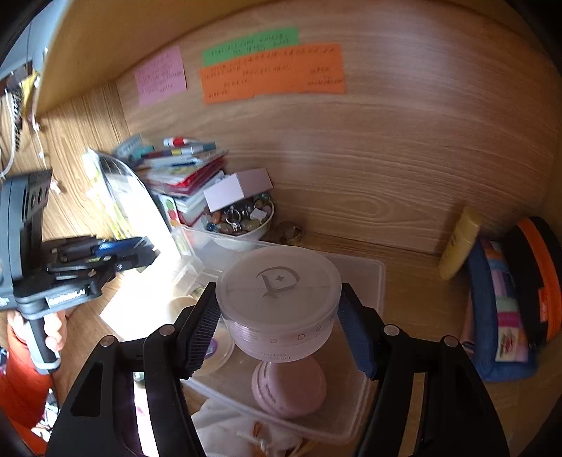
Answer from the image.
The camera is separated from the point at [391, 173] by 23.6 cm.
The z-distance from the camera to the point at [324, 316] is 8.7 cm.
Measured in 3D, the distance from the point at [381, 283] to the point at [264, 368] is 12.1 cm.
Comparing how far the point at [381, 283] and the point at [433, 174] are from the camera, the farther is the point at [433, 174].
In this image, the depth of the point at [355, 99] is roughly 20.0 cm.
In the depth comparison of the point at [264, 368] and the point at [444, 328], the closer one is the point at [264, 368].
